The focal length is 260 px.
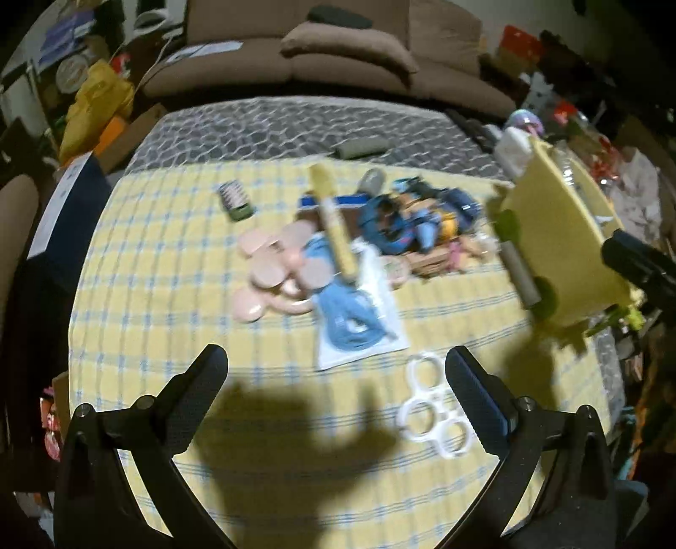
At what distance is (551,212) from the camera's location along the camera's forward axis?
0.765 ft

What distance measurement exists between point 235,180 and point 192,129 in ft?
0.727

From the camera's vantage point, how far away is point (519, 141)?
15.90 inches

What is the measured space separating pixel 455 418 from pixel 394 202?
0.232 m

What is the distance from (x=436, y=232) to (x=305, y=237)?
0.454 ft

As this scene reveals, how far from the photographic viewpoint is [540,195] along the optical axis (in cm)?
24.8

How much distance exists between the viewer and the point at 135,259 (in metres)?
0.234

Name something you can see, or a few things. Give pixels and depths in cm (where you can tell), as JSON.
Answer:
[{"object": "yellow checked cloth", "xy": [169, 296], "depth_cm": 22.2}, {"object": "blue packet", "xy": [351, 321], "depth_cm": 22.4}, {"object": "white ring holder", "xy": [435, 406]}, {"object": "grey roll", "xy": [522, 270], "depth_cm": 28.7}, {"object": "yellow basket", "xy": [558, 237], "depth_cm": 23.0}, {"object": "grey cylinder", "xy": [363, 148], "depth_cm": 36.8}]

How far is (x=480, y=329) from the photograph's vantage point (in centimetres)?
25.8

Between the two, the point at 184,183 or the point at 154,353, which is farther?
the point at 184,183

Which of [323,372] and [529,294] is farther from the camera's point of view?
[529,294]

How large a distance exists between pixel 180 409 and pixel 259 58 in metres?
1.071

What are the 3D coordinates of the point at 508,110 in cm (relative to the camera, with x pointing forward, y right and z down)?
(100.4, 96.5, -91.1)

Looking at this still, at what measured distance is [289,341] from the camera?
0.222 m

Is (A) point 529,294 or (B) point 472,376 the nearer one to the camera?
(B) point 472,376

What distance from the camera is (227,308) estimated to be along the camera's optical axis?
0.227 meters

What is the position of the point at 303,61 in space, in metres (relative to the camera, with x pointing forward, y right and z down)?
(0.728, -0.117, -0.781)

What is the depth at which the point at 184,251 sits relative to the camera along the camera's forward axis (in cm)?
24.9
